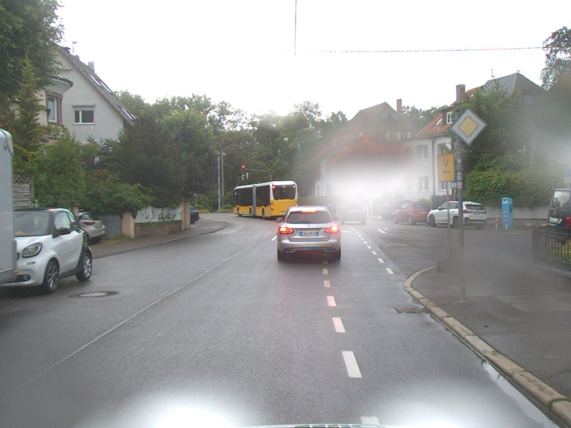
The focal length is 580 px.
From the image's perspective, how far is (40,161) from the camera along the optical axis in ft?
63.2

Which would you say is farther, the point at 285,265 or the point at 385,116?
the point at 385,116

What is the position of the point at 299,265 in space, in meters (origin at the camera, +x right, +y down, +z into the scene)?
(0.39, 1.29, 15.24)

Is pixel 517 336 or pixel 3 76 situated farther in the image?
pixel 3 76

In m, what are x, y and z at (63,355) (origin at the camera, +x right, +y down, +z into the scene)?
(-2.32, 1.41, 6.16)

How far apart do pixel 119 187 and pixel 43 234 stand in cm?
1903

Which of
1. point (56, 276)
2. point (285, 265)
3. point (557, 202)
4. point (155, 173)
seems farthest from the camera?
point (155, 173)

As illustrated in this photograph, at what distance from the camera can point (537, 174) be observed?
3378 centimetres

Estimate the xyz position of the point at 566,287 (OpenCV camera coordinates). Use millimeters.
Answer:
(4928, 1237, 9931)

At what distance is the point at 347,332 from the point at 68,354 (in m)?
3.32

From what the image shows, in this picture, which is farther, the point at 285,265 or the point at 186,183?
the point at 186,183

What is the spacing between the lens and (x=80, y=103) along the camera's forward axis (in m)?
41.5

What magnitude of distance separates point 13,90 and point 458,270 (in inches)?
729

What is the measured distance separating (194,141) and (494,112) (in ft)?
68.7

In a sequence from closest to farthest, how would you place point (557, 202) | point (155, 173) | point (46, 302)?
point (46, 302) < point (557, 202) < point (155, 173)

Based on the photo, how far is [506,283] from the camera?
11.0 m

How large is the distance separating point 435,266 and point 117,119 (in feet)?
105

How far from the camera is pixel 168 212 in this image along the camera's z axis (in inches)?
1334

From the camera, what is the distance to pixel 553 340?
21.2 ft

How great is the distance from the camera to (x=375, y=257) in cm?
1688

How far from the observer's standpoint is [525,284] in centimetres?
1079

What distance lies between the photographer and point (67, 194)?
20.8 meters

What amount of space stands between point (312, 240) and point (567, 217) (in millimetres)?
8723
